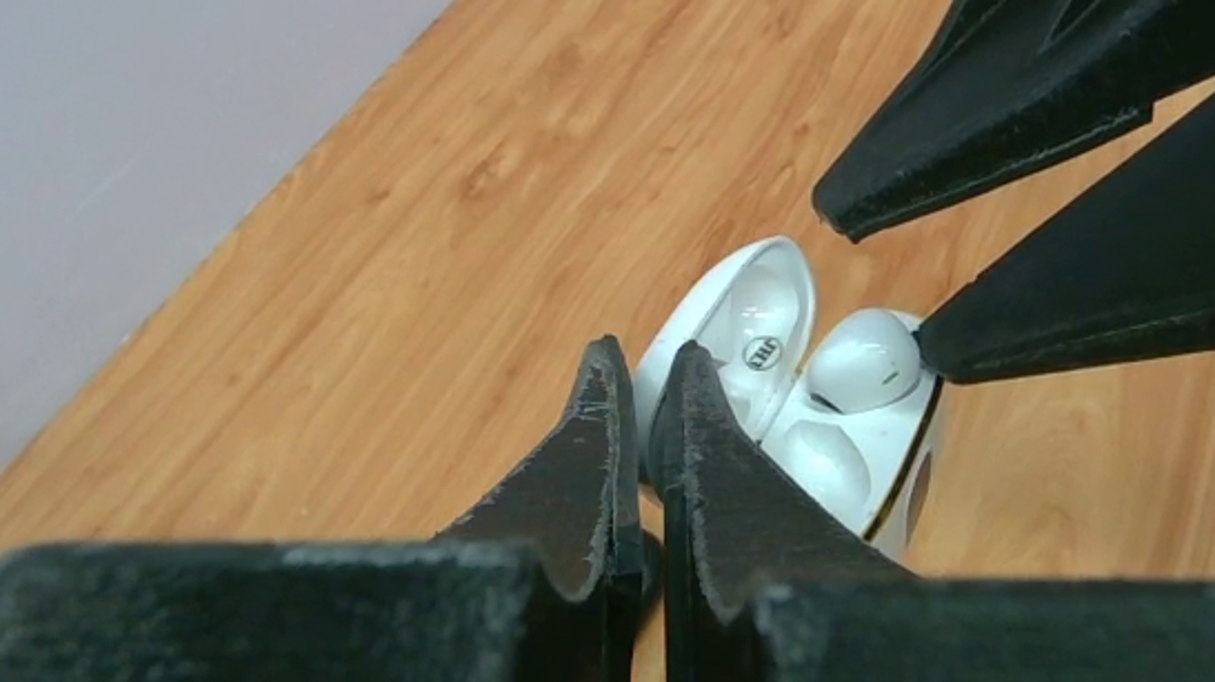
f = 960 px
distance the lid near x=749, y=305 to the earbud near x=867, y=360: 0.02 meters
